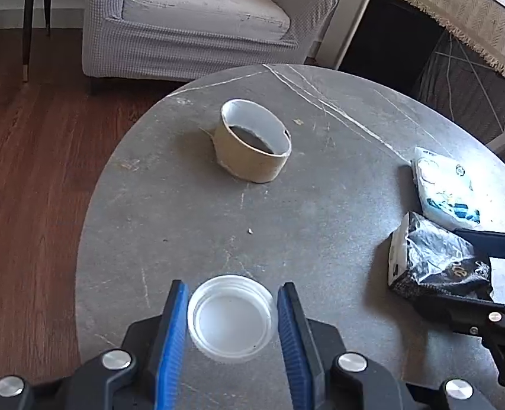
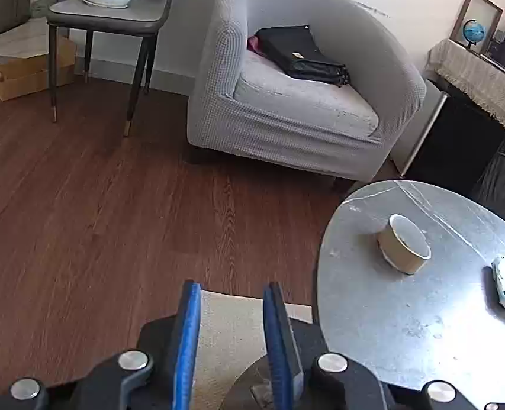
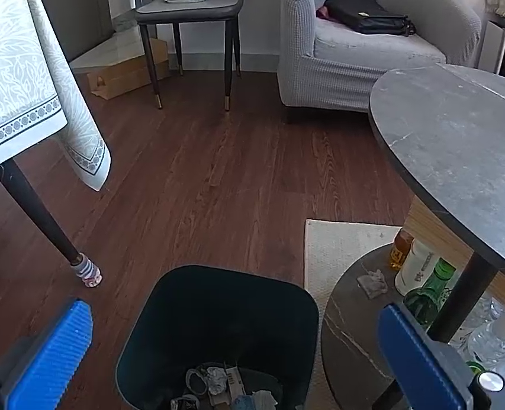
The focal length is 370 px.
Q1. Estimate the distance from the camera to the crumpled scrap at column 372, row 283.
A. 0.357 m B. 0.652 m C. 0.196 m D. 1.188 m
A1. B

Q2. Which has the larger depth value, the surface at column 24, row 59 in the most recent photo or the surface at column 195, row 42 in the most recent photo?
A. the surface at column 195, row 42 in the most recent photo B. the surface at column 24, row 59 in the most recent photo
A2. A

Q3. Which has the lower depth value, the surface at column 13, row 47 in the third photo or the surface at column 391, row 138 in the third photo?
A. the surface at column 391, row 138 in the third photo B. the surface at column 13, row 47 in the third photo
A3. A

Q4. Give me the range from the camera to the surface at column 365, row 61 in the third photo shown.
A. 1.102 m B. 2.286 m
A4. A

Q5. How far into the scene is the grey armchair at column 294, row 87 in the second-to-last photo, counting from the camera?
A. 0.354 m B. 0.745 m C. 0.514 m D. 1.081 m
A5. D

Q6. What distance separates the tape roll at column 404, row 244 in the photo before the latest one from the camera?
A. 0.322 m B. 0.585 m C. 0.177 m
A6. A

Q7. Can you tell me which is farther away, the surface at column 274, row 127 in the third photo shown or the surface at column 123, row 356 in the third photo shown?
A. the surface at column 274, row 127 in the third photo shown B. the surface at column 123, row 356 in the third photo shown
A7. A

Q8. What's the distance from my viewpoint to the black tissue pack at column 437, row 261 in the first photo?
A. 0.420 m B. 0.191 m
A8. B

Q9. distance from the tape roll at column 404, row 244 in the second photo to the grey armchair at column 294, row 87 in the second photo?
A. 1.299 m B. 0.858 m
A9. B

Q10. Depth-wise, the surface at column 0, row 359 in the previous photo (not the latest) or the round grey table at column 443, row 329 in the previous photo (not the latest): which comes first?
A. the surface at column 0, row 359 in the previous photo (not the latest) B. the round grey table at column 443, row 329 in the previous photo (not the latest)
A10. B

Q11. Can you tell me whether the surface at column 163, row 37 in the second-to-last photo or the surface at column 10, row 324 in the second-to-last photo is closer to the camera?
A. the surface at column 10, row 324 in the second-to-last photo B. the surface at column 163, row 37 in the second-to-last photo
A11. A

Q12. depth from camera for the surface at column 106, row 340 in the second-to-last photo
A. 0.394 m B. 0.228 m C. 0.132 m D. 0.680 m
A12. D

